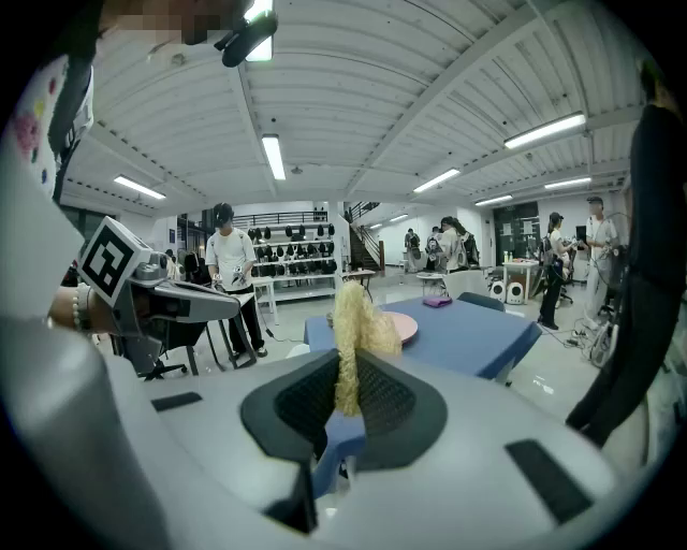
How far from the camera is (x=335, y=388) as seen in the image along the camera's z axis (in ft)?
0.320

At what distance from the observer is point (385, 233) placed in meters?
5.185

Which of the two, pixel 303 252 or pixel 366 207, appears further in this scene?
pixel 366 207

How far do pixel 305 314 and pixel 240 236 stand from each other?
196.0 cm

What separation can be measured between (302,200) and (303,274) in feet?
6.126

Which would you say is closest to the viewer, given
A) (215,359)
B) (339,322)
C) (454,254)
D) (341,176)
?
(339,322)

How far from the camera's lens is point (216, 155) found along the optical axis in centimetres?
178.0

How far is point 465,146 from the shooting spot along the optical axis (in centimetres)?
196.6

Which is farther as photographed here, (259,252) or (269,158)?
(259,252)

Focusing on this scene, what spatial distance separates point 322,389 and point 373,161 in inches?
125.61

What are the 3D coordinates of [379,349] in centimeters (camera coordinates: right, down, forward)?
(2.3, 5.9, 11.0)

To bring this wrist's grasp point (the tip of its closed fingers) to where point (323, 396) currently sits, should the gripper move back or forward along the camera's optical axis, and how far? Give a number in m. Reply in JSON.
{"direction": "back", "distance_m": 0.022}

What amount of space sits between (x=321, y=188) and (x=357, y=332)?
4344mm

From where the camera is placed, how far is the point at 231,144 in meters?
1.668

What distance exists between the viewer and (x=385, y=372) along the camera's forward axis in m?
0.073

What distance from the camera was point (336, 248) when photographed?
3895mm

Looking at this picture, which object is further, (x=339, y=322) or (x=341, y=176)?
(x=341, y=176)

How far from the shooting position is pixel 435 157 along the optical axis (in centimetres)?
243.4

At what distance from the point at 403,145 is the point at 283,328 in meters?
3.488

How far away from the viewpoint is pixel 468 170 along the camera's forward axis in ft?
8.248

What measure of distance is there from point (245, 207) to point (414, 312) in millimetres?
5150

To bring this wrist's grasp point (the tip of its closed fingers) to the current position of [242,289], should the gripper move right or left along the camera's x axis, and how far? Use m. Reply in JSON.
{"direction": "left", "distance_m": 1.057}

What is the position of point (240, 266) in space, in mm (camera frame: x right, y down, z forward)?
(-1025, -22, 1376)

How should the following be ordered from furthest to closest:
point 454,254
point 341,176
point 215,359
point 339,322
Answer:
point 341,176
point 454,254
point 215,359
point 339,322

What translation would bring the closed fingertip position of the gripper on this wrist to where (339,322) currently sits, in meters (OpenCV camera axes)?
(0.001, -0.015, 0.005)

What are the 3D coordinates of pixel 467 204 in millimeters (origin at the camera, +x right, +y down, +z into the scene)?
(3388, -1844, 3833)

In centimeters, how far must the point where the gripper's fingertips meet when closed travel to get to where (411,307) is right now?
75.5
